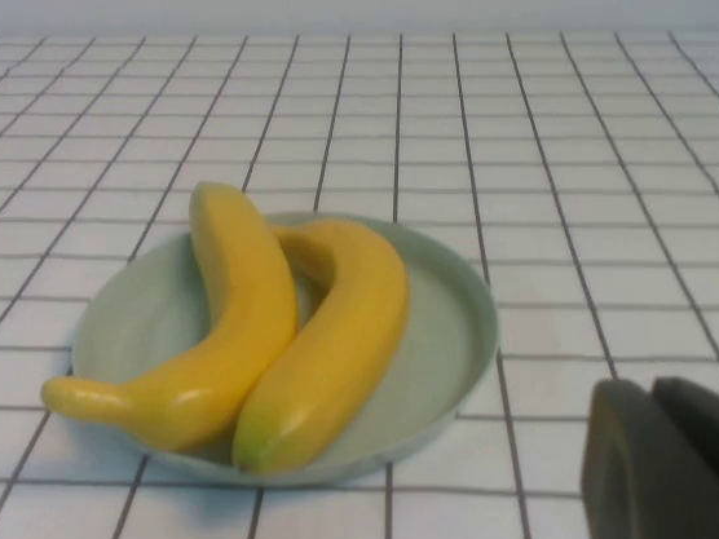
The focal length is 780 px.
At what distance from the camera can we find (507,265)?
1.514ft

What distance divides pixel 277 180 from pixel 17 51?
0.42 meters

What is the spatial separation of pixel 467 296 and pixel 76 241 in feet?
0.82

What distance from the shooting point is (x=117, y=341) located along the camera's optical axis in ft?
1.26

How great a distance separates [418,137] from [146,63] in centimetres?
31.4

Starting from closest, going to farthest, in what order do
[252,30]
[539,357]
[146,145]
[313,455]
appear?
[313,455], [539,357], [146,145], [252,30]

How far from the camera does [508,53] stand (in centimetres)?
79.4

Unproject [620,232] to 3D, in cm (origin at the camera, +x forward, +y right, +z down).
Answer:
(49.6, 16.3, -2.3)

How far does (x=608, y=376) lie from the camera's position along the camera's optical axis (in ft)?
1.23

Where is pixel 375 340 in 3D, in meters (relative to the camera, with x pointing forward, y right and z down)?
(0.333, 0.007, 0.030)

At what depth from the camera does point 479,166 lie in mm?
577

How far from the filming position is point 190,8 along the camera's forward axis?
2.522 ft

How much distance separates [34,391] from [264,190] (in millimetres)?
227

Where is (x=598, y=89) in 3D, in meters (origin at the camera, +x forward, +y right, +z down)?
(0.703, 0.210, -0.158)

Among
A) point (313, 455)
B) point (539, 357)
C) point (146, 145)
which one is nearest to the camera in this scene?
point (313, 455)

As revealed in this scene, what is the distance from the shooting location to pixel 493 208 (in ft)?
1.71

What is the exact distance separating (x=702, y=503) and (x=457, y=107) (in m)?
0.62

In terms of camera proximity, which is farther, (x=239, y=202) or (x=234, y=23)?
(x=234, y=23)

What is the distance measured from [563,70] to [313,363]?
53.2cm

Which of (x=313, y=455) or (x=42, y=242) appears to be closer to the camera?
(x=313, y=455)

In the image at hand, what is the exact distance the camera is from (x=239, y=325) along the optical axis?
13.25 inches

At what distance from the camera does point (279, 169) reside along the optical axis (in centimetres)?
57.4

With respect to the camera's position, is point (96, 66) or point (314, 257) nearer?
point (314, 257)
